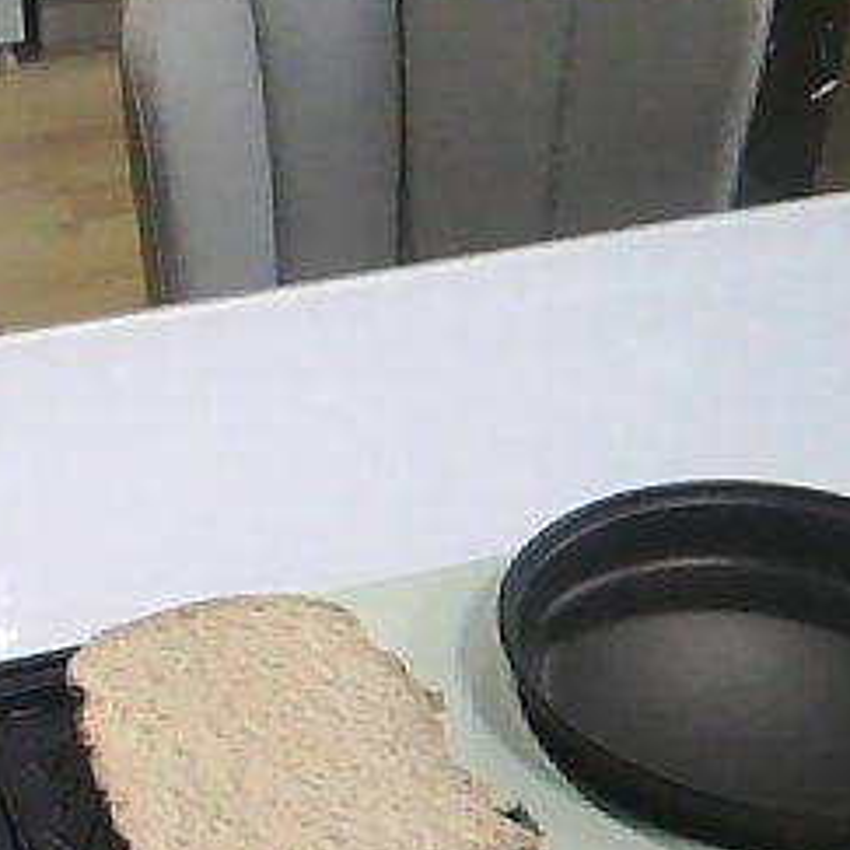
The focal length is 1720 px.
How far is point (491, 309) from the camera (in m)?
0.844
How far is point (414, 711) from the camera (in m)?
0.493
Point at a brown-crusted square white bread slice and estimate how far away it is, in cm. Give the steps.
Position in the image: (285, 792)
Endpoints: (109, 810), (443, 729)
Size in pixels = √((443 - 109)² + (810 - 729)²) = 344 px
True size ≈ 9.7 cm
Depth = focal length · true size / size in pixels = 1720 · 9.7 / 344 = 48.5 cm
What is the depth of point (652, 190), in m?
1.307
